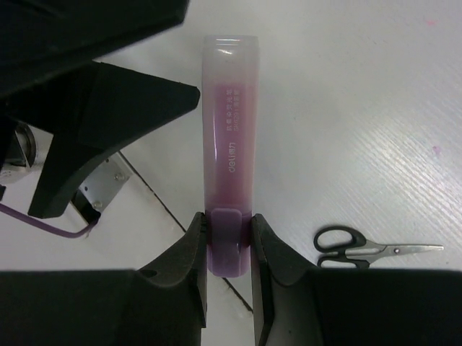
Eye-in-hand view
Q1. Depth-wise, the lilac bar or the scissors: which comes first?
A1. Should be the lilac bar.

